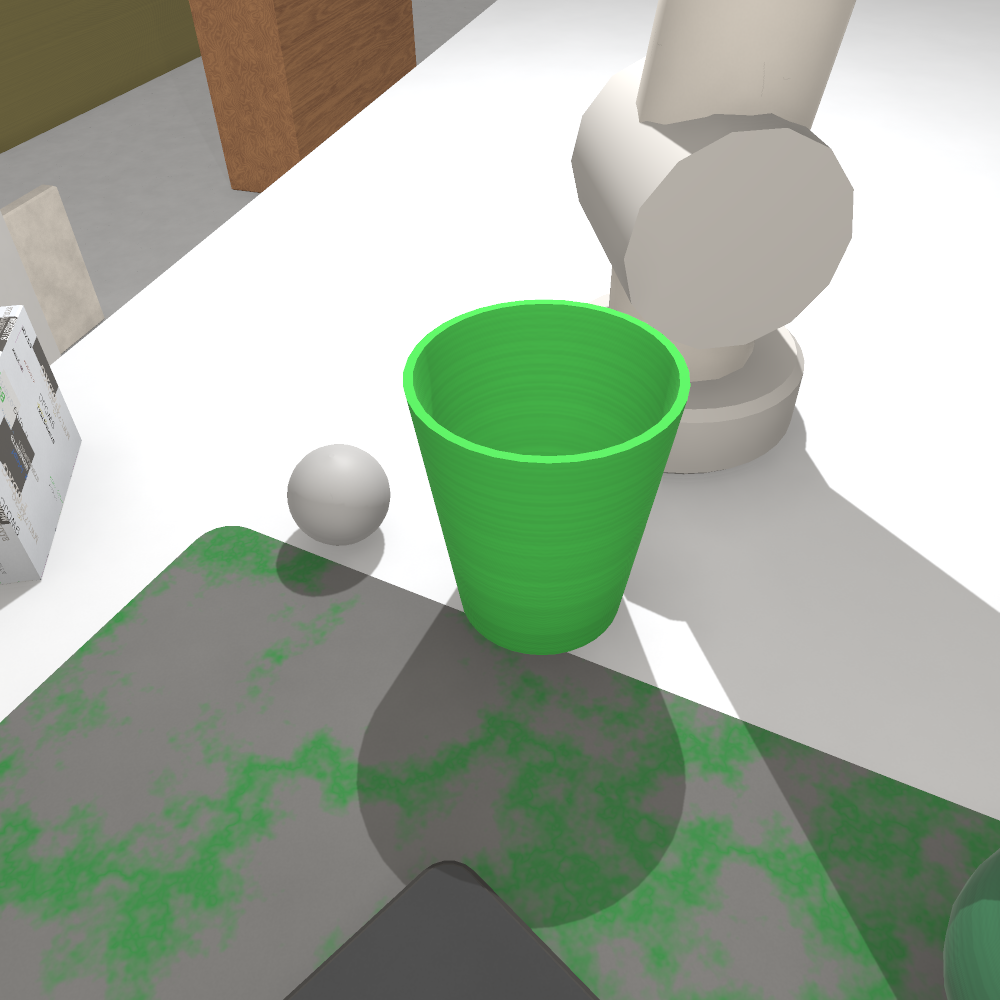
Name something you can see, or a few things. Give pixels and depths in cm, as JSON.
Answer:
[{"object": "ball", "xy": [338, 494], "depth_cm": 32.1}]

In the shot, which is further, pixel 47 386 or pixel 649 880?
pixel 47 386

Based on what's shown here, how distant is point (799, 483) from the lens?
14.65 inches

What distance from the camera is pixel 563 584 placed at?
0.273 meters

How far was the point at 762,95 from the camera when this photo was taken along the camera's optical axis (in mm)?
291

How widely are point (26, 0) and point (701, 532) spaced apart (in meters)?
3.182

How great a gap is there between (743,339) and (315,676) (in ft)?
0.676

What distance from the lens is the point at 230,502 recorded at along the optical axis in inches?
14.51

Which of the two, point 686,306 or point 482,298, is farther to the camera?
point 482,298

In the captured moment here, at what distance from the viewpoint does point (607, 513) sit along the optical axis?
9.92 inches

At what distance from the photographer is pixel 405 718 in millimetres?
288

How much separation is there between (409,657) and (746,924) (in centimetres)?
13.5

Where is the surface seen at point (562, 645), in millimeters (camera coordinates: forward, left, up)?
(303, -22, -51)

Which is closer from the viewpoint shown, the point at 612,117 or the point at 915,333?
the point at 612,117

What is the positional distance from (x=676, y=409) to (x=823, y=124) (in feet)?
1.827

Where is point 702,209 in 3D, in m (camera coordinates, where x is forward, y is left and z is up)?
(0.301, -0.070, 0.101)

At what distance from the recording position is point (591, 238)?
21.49 inches

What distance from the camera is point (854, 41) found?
852mm
